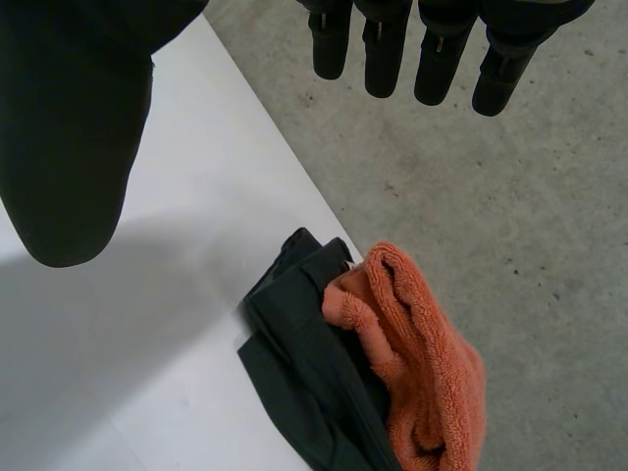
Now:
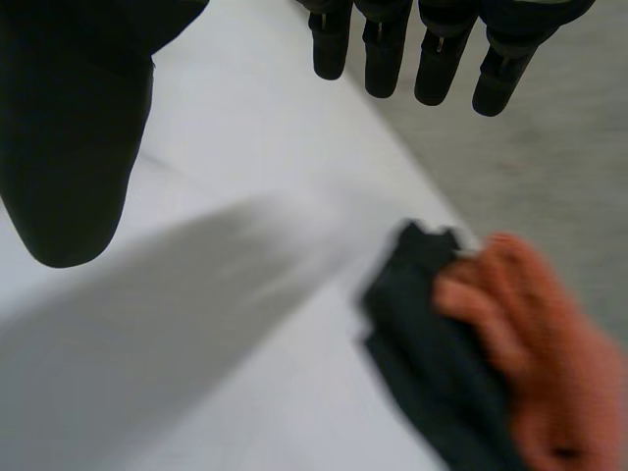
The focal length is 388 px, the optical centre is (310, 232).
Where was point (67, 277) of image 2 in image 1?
out of view
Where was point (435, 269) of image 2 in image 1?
[321, 277]
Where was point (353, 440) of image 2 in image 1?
[226, 462]
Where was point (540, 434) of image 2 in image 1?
[411, 437]
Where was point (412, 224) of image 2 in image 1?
[299, 233]
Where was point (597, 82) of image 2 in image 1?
[461, 120]
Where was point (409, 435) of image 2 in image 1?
[288, 451]
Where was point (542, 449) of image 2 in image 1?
[412, 452]
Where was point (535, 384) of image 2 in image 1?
[408, 388]
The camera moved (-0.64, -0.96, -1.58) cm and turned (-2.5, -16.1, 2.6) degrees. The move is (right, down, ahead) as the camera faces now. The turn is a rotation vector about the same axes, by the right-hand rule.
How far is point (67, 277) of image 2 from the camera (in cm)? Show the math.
In image 1: out of view, so can't triangulate
Depth by eye ≈ 17.6 cm
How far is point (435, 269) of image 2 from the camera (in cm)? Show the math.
In image 1: (321, 277)
Lens distortion: small
Corrected for the turn = (321, 277) rotated by (2.5, 16.1, -2.6) degrees = (435, 258)
Shift in y = 258 − 269 = -11 px
Pixels from centre = 258 − 232 = 26 px
Depth = (focal length × move down − pixels from centre × move ahead) ÷ shift = (388 × (-0.96) − 26 × (-1.58)) ÷ (-11) = (-372.48 − (-41.08)) ÷ (-11) = -331.4 ÷ (-11) = 30.1 cm
